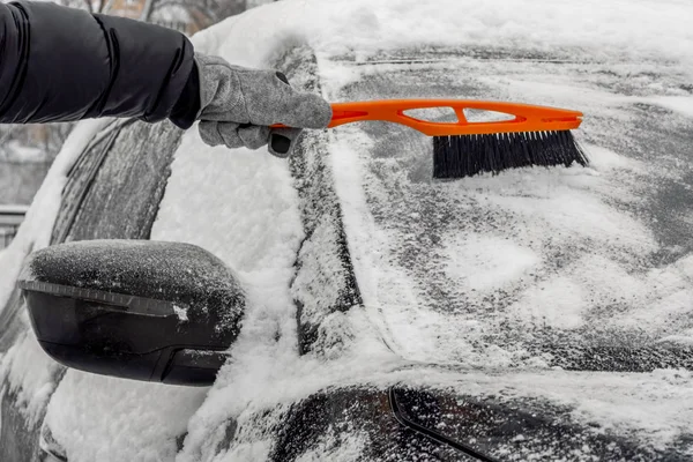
At its longest, the orange brush handle measures roughly 0.35 m.
Out of the snow brush and the mirror housing, closest to the camera is the mirror housing.
The orange brush handle has a width of 0.04 m.
Measured across, the snow brush comes to 0.08 m.
Measured along its longest side, the black bristle is about 0.17 m.
Seen from the camera, the gray glove lies at a depth of 1.53 m.
From the lens, the orange brush handle is about 1.57 m away.
The black bristle at column 504, row 153 lies at a distance from the gray glove at column 254, row 107 of about 0.29 m.
